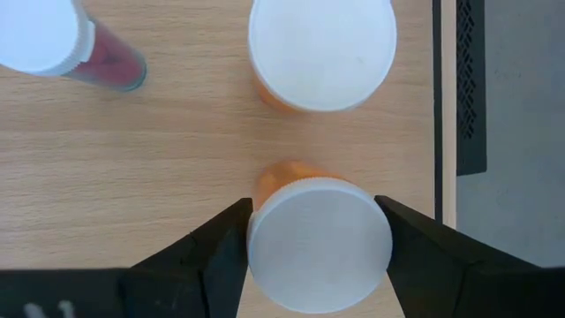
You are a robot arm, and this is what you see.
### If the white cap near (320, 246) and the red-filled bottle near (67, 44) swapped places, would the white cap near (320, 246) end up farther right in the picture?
no

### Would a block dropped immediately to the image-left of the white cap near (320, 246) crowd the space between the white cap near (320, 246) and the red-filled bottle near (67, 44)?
yes

